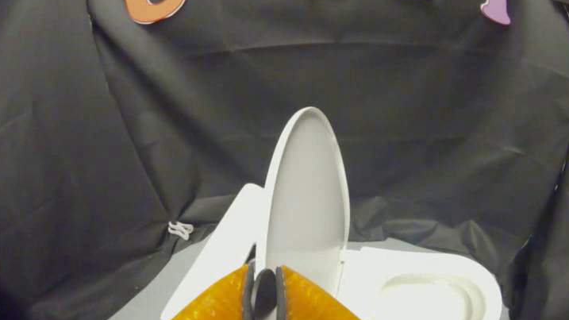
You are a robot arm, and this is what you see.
Let me know the depth of pixel (270,141).
A: 55.7 cm
B: 101.1 cm
C: 30.7 cm
D: 16.9 cm
B: 101.1 cm

Let me know the depth of pixel (398,7).
A: 105.9 cm
B: 56.7 cm
B: 56.7 cm

Let me know the depth of pixel (236,168).
A: 581.8 cm
B: 194.0 cm
C: 112.0 cm
D: 335.9 cm
C: 112.0 cm

Let me know the depth of the white toilet seat seen at (428,307).
A: 6.7 cm
B: 41.1 cm
C: 22.5 cm
D: 12.3 cm
B: 41.1 cm

